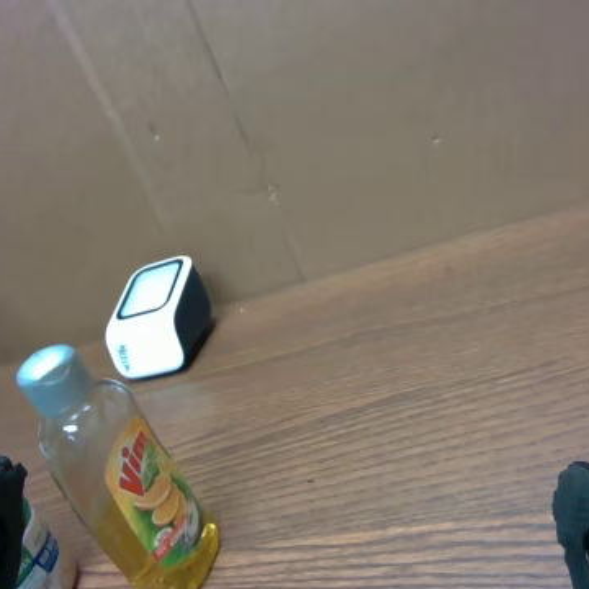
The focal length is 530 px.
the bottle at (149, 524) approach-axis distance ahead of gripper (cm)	13.9
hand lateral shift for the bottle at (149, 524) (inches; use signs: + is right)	-3.4
